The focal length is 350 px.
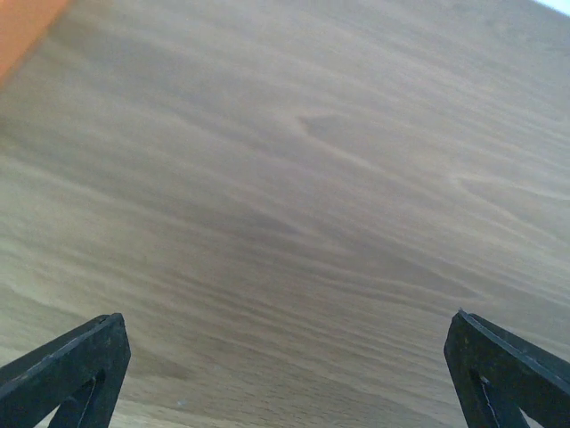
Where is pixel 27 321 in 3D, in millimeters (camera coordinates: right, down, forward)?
(-105, 43, 140)

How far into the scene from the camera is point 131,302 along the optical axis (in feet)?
0.50

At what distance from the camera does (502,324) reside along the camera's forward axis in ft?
0.63

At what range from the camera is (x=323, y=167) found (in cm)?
20.1

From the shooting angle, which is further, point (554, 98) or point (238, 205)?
point (554, 98)

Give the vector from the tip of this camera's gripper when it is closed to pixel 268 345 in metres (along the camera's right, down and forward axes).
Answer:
(-0.009, 0.027, 0.064)

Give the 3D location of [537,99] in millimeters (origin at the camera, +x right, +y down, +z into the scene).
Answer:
(197, -91, 271)

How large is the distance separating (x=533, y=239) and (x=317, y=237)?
0.15 metres

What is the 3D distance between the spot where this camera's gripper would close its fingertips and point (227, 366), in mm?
71

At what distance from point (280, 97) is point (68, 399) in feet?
0.59

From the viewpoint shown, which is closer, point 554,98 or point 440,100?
point 440,100

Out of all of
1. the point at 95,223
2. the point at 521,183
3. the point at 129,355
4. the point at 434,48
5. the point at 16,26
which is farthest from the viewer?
the point at 434,48

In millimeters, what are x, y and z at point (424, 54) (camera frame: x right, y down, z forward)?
(102, -119, 257)

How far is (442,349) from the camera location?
0.18 meters

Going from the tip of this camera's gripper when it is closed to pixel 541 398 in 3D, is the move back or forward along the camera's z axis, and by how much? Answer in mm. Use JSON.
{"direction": "back", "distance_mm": 35}

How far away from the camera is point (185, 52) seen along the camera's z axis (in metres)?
0.21

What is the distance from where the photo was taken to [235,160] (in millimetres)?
188

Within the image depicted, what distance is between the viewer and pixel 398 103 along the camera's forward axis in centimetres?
23.3

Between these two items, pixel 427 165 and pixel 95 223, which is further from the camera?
pixel 427 165

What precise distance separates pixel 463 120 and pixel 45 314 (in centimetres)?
26.7

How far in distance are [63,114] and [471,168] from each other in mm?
242

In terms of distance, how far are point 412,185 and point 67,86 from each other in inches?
7.87

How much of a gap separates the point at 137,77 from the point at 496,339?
0.663 ft

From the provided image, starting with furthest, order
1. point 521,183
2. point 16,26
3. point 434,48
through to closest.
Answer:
point 434,48
point 521,183
point 16,26

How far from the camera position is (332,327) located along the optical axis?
6.66 inches

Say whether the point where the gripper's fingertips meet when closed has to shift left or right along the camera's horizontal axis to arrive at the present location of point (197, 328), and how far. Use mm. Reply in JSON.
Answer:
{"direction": "left", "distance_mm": 40}

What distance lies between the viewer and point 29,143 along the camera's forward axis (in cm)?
16.5
